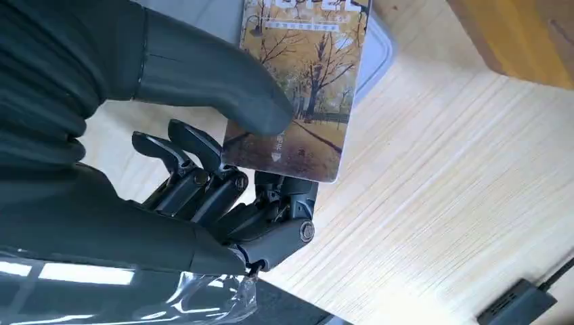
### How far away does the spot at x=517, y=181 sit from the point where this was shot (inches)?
9.7

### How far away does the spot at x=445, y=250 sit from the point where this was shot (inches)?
10.7

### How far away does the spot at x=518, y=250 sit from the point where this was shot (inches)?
11.6

